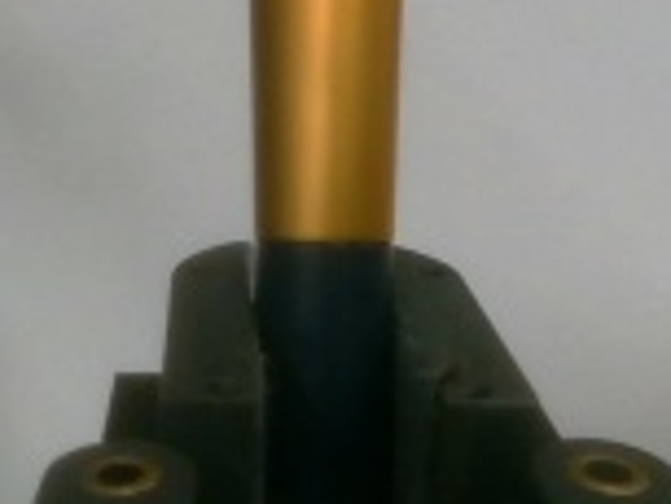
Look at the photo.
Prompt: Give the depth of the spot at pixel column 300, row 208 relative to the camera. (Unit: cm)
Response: It's about 7.9 cm away.

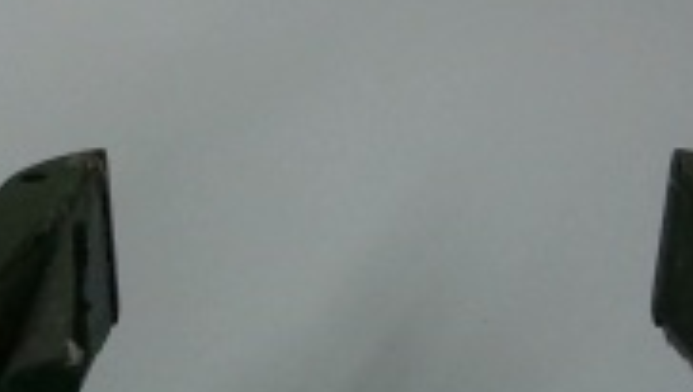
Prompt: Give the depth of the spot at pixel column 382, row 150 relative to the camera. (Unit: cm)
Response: It's about 19.6 cm away.

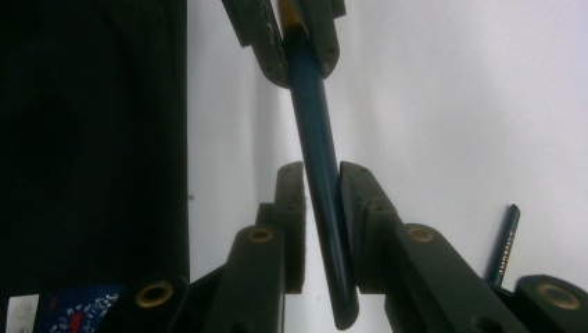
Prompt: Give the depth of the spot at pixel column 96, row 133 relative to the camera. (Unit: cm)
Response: It's about 19.5 cm away.

